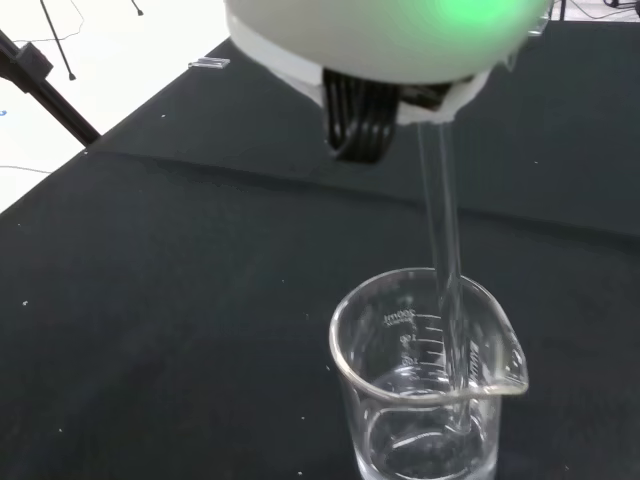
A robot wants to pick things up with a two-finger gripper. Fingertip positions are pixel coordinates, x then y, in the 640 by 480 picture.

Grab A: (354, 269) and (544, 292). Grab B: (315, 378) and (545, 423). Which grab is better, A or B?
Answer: B

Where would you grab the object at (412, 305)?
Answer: [[315, 378], [542, 372]]

